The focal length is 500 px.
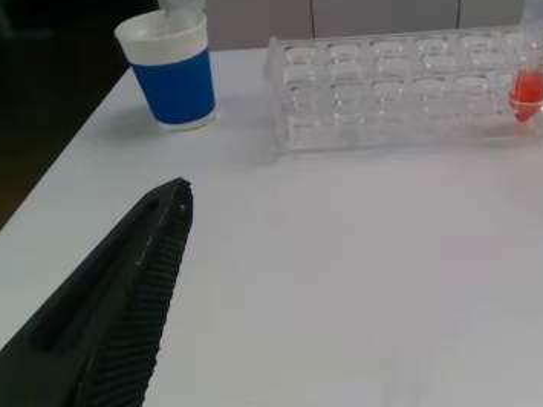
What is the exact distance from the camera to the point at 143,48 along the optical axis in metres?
0.42

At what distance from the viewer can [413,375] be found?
0.797ft

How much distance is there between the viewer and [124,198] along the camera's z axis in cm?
40.6

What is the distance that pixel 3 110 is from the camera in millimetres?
2440

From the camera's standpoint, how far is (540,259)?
289mm

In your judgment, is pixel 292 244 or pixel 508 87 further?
pixel 508 87

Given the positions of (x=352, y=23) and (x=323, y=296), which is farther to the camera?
(x=352, y=23)

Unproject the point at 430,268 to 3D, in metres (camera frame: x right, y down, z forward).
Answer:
(0.099, 0.040, 0.298)

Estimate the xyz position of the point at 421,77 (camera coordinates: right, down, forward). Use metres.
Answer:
(0.116, -0.098, 0.373)

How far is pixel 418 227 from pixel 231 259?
0.419ft

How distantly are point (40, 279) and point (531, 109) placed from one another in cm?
38.4

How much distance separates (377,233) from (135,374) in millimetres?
260

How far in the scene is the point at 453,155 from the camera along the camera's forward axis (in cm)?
38.9

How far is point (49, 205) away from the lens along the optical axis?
413 mm

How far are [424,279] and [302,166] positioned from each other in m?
0.15

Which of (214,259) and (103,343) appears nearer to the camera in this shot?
(103,343)

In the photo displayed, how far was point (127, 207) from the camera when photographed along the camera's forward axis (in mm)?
396

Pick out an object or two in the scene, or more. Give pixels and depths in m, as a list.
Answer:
- upright red tube (536, 72): 0.359 m
